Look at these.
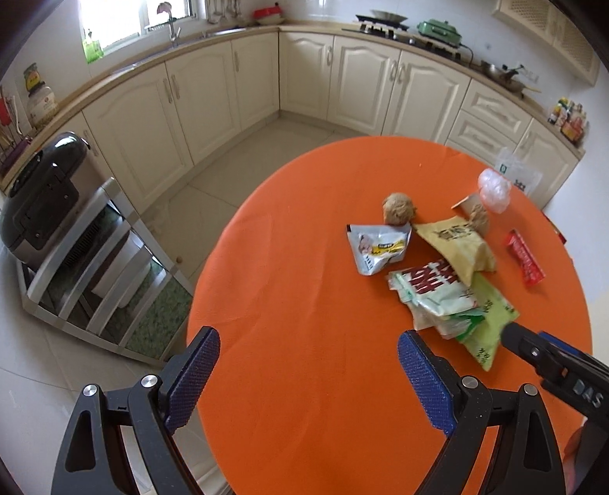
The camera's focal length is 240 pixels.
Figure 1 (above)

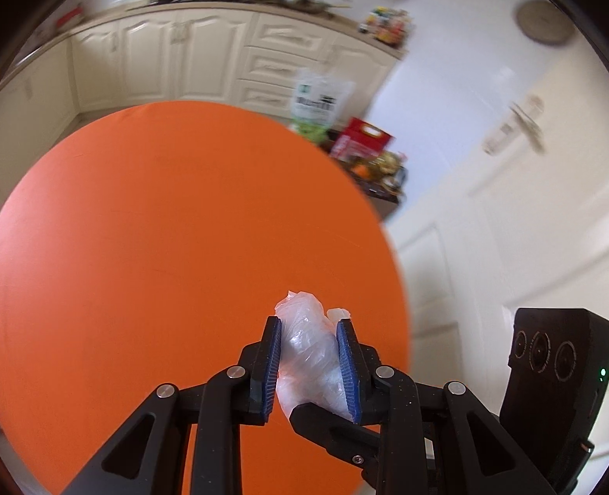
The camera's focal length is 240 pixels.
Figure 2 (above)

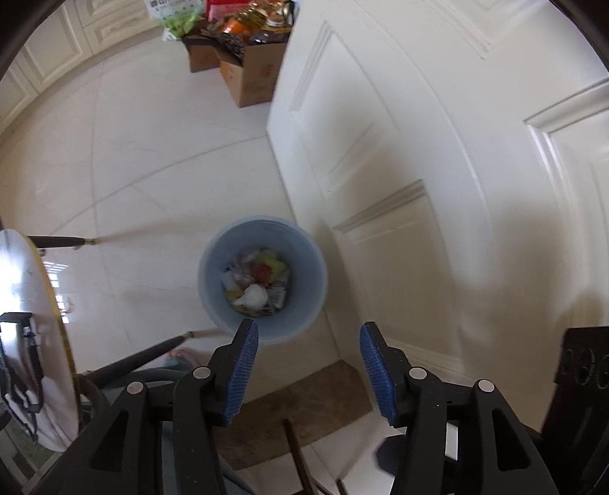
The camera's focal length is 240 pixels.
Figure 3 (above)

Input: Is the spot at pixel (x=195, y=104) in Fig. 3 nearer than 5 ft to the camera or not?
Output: yes
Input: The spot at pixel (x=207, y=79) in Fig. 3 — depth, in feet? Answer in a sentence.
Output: The camera is separated from the spot at pixel (x=207, y=79) in Fig. 3 by 2.3 ft.
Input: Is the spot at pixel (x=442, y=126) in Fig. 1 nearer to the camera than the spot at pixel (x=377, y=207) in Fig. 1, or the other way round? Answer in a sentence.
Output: Between the spot at pixel (x=442, y=126) in Fig. 1 and the spot at pixel (x=377, y=207) in Fig. 1, the nearer to the camera turns out to be the spot at pixel (x=377, y=207) in Fig. 1.
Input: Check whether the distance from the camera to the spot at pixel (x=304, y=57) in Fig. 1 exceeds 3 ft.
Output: yes
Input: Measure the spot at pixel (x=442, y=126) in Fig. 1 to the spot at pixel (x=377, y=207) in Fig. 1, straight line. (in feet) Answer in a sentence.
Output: As the crow flies, the spot at pixel (x=442, y=126) in Fig. 1 to the spot at pixel (x=377, y=207) in Fig. 1 is 4.7 ft.
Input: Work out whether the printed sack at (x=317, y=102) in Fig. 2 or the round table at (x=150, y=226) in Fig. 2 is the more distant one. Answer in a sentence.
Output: Checking the printed sack at (x=317, y=102) in Fig. 2 against the round table at (x=150, y=226) in Fig. 2, the farther from the camera turns out to be the printed sack.
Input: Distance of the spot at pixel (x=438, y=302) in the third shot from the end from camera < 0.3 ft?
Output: no
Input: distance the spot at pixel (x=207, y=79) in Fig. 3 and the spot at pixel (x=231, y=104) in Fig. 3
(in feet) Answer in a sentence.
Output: Measured in 3D, the distance from the spot at pixel (x=207, y=79) in Fig. 3 to the spot at pixel (x=231, y=104) in Fig. 3 is 0.6 ft.
